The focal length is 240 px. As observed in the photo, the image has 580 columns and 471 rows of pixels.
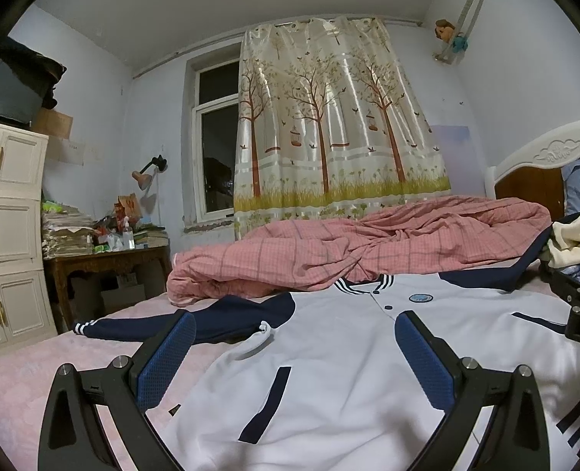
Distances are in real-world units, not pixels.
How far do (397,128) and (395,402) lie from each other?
1.514 m

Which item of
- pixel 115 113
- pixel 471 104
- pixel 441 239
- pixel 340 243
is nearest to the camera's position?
pixel 441 239

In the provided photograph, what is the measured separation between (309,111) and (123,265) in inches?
59.30

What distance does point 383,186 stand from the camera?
124.1 cm

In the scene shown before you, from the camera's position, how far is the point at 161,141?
1589 mm

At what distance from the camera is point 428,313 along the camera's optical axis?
38.0 centimetres

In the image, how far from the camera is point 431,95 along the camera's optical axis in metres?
1.301

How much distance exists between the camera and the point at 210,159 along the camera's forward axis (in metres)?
1.723

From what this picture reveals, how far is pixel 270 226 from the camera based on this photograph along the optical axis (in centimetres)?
98.2

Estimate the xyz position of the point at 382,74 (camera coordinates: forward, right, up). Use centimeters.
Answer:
(133.2, 66.4, 117.9)

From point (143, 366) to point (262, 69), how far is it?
5.562ft

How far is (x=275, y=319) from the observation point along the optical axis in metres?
0.484

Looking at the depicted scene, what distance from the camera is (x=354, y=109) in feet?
4.088

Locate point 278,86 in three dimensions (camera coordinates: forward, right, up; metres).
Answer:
(1.350, -0.078, 0.997)

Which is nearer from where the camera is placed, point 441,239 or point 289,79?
point 441,239

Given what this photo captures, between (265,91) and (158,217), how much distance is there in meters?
1.171

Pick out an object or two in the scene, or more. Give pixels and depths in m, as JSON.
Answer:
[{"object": "cluttered wooden desk", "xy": [106, 255], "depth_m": 0.966}, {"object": "white baseball jacket", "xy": [333, 355], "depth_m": 0.304}]

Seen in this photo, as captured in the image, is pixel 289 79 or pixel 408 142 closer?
pixel 408 142
